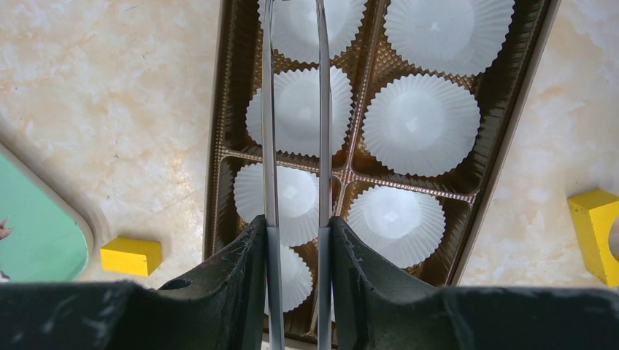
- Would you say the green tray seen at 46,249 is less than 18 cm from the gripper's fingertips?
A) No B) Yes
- A
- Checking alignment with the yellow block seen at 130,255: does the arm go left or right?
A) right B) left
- B
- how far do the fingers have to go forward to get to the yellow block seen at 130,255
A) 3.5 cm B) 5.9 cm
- B
